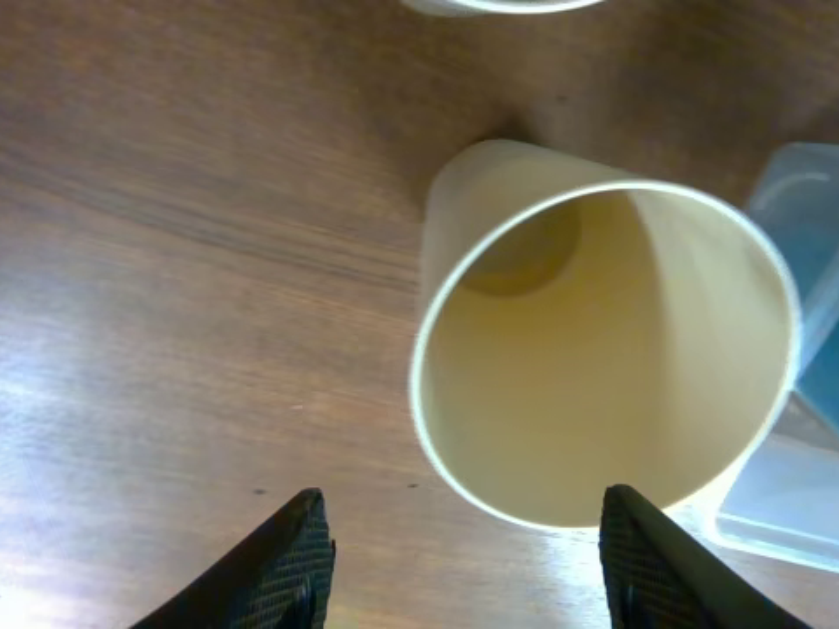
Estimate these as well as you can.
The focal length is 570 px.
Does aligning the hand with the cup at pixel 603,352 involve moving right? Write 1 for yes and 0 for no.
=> 1
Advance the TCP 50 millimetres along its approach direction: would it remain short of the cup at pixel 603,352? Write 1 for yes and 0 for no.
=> 1
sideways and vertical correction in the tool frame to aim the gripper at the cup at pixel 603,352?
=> 49 millimetres right and 33 millimetres down
